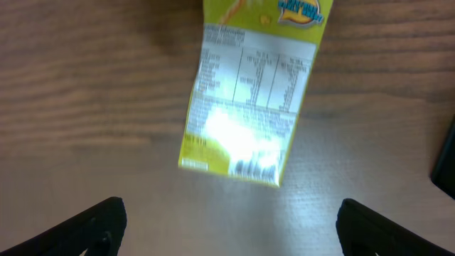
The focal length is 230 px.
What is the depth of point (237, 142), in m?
0.160
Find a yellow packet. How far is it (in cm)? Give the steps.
Location: (263, 33)
Endpoints: (198, 72), (304, 93)
Size in the image = √((304 - 198)² + (93 - 72)²) = 108 px
Real size ≈ 6.9 cm
Depth = focal length · real size / size in the image = 230 · 6.9 / 108 = 14.7 cm
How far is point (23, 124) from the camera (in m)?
0.207
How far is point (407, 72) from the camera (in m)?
0.167
